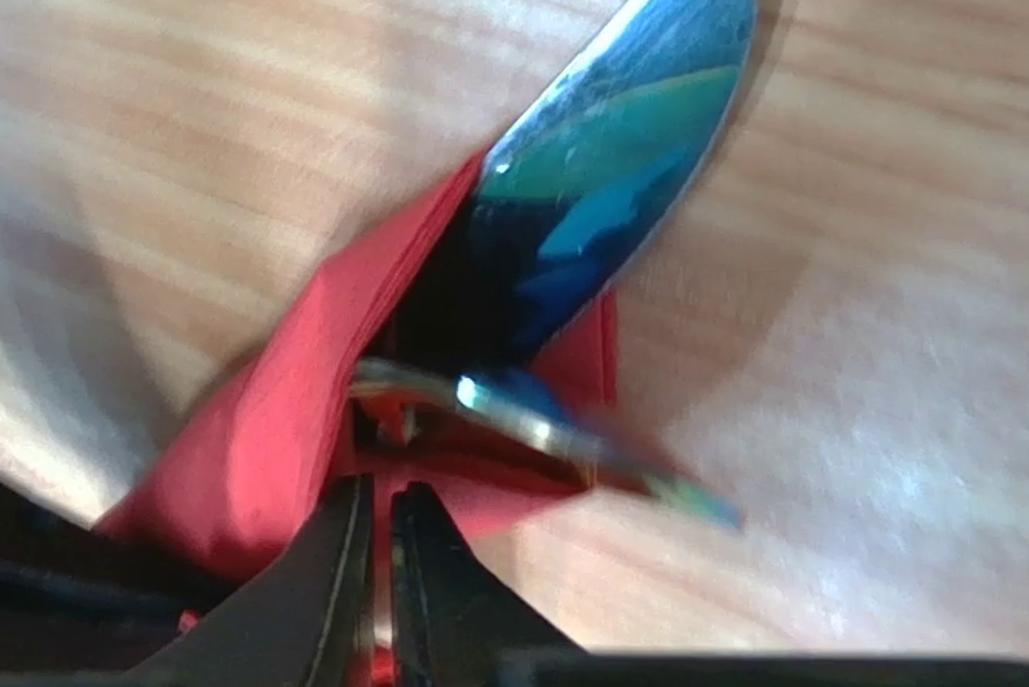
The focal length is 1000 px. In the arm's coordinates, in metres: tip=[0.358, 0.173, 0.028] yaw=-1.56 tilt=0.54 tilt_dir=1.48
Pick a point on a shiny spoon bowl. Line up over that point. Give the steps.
Shiny spoon bowl: at (614, 155)
Going straight down, the gripper lands at: (427, 428)
Gap right in the picture ~ 0.025 m
Gap up in the picture ~ 0.063 m
Picture right, in the arm's axes = (cos(yaw), sin(yaw)) = (cos(-1.56), sin(-1.56)) = (0.011, -1.000)
Picture up, in the arm's axes = (-sin(yaw), cos(yaw)) = (1.000, 0.011)
Move = gap right * picture right + gap up * picture up = 0.025 * (0.011, -1.000) + 0.063 * (1.000, 0.011) = (0.063, -0.024) m
Target = tip + move = (0.358, 0.173) + (0.063, -0.024) = (0.421, 0.149) m
Length of the move = sqrt(0.063**2 + (-0.024)**2) = 0.067 m
Lined up to begin with (within 0.02 m)? 0.067 >= 0.02, so no
